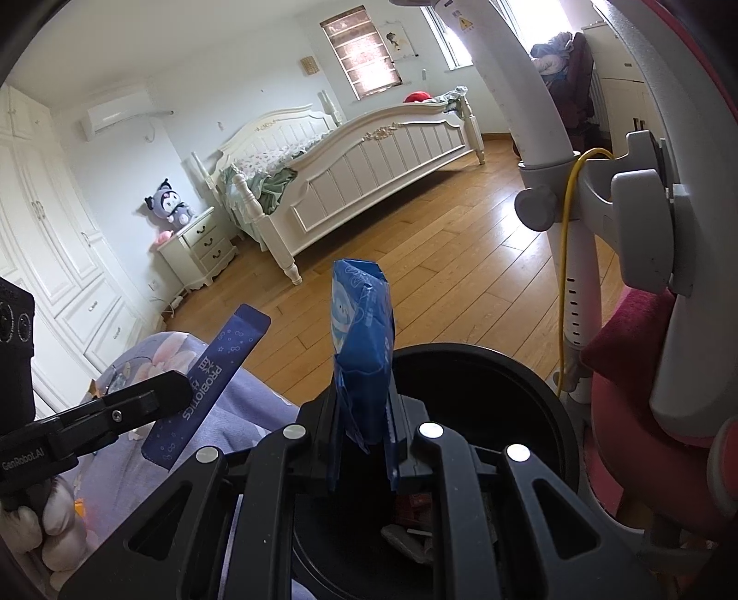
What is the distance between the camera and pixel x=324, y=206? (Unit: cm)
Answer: 155.5 centimeters
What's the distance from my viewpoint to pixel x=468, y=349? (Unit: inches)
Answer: 10.6 inches
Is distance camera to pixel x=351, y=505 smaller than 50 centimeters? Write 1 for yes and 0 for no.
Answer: 1
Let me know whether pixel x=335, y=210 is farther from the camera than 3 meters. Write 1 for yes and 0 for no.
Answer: 0
